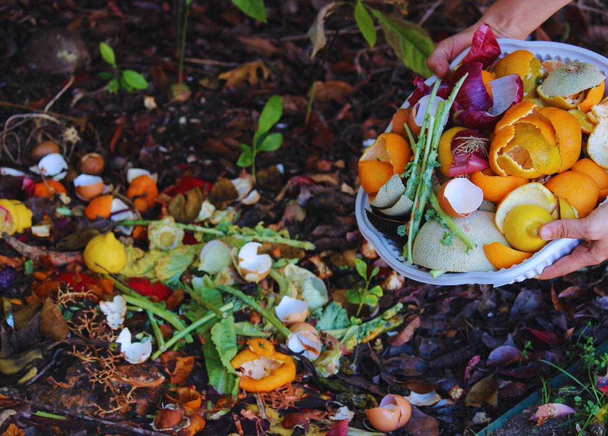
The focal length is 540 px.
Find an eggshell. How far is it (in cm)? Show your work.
Pixel: (390, 413)
Endpoints: (369, 422), (410, 405)
Apparent size = sqrt((410 - 369)^2 + (422 - 405)^2) = 44 px
Physical size: about 4.9 cm
Depth = focal length * physical size / apparent size = 540 * 4.9 / 44 = 60.1 cm
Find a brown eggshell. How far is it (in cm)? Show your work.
Pixel: (384, 418)
Endpoints: (365, 415), (399, 420)
Apparent size = sqrt((399 - 365)^2 + (420 - 415)^2) = 34 px
Physical size: about 3.7 cm
Depth = focal length * physical size / apparent size = 540 * 3.7 / 34 = 58.8 cm
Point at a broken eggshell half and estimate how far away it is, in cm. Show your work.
Pixel: (460, 197)
Endpoints: (437, 199), (483, 195)
Apparent size = sqrt((483 - 437)^2 + (199 - 195)^2) = 46 px
Physical size: about 4.6 cm
Depth = focal length * physical size / apparent size = 540 * 4.6 / 46 = 54.0 cm
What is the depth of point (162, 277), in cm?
72.5
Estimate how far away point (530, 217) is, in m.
0.53
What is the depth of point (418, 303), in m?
0.73
